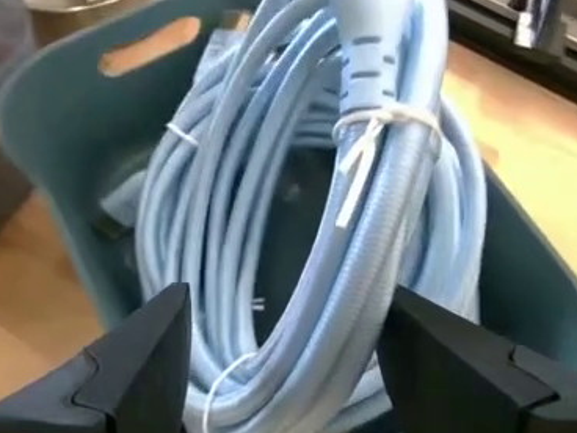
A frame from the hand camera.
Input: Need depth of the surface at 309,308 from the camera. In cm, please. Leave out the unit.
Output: 10.1
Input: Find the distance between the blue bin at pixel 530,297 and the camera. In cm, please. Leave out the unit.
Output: 19.5
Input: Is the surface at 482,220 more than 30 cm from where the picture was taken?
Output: no
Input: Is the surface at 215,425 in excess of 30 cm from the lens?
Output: no
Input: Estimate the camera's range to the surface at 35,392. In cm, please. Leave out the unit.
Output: 5.9
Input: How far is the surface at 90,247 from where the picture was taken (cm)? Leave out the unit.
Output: 21.2
